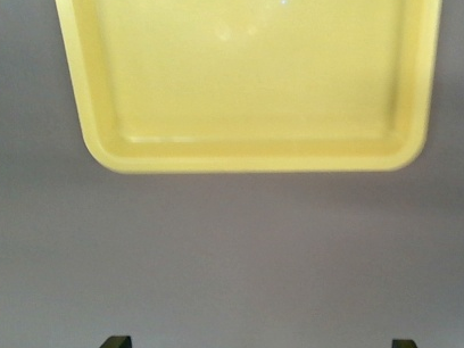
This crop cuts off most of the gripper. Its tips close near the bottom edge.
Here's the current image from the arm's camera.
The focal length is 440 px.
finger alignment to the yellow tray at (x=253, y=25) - 0.026 m to the left and 0.181 m up
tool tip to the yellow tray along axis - 0.272 m
